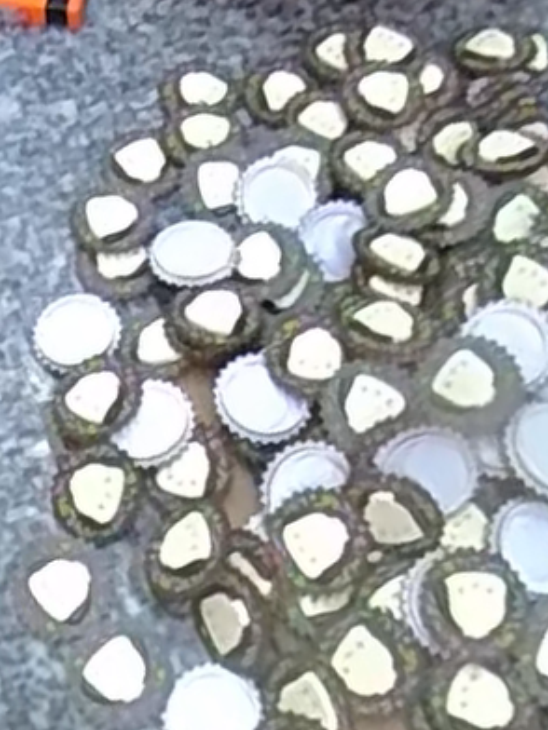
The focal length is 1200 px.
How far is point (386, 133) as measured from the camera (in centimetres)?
40.7

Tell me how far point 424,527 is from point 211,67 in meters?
0.19

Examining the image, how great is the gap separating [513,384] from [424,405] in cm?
2.5

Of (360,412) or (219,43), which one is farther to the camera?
(219,43)

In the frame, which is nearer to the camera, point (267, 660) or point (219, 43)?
point (267, 660)

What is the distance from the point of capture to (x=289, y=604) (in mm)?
335

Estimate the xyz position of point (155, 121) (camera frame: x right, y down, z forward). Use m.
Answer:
(-0.042, -0.086, 0.419)

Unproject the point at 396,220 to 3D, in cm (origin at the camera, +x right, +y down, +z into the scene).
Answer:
(3.8, -4.6, 38.4)

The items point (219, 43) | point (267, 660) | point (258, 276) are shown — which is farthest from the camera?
point (219, 43)

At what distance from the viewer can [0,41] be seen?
43.4 centimetres

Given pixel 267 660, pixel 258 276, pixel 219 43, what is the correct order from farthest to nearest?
pixel 219 43 > pixel 258 276 > pixel 267 660

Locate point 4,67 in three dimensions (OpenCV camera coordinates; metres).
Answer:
(-0.099, -0.110, 0.428)

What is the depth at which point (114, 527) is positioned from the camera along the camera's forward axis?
35.4 cm

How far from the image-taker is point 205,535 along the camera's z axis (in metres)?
0.34

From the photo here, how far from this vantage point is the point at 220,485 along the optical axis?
0.36 m

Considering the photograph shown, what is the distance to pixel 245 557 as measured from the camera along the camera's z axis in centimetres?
33.5

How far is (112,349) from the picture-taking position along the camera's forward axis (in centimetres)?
37.7

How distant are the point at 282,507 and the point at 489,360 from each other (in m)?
0.07

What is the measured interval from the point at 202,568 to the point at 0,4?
0.23m

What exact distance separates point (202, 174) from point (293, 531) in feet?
0.43

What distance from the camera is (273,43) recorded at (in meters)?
0.44

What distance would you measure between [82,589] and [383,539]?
8.6 cm

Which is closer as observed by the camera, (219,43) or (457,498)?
(457,498)
